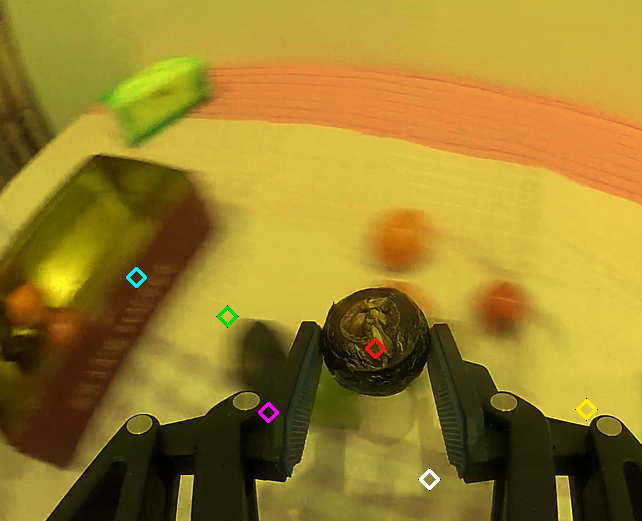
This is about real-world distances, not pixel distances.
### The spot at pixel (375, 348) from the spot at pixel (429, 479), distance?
3.9 inches

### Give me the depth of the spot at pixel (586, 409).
5.8 inches

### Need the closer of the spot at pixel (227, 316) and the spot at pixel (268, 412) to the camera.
the spot at pixel (268, 412)

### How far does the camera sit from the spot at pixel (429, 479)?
5.9 inches

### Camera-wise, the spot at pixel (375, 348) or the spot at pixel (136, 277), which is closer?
the spot at pixel (375, 348)

